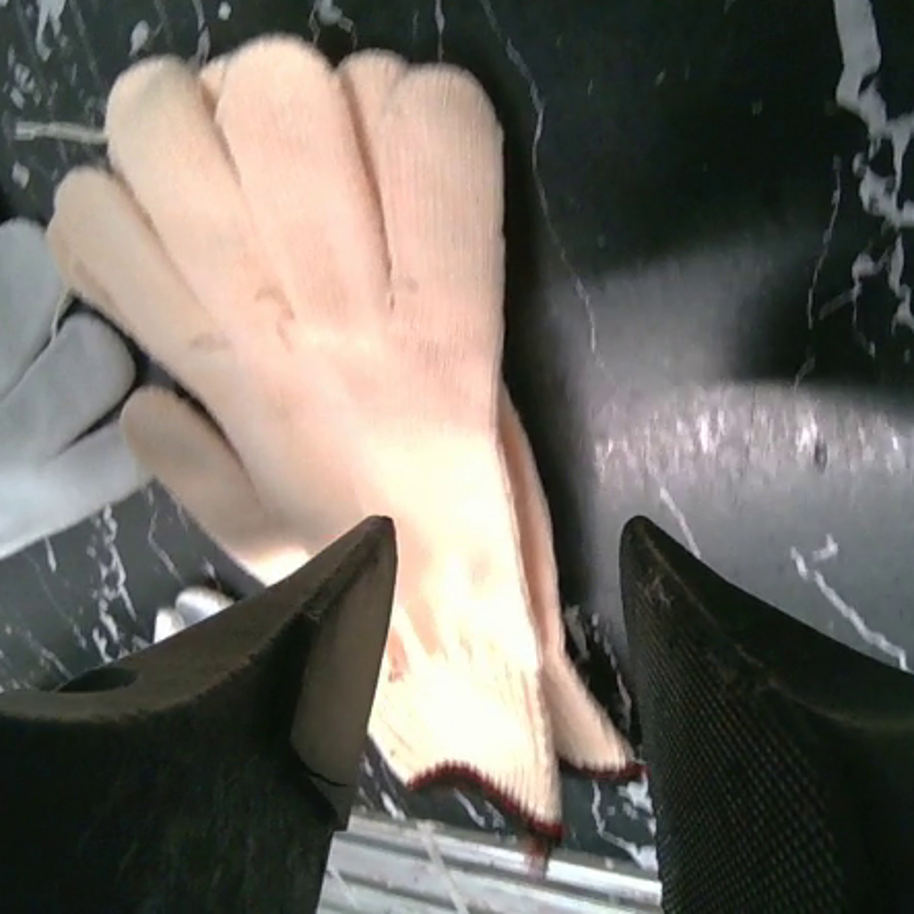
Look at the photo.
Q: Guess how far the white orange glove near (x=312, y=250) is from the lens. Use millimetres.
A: 181 mm.
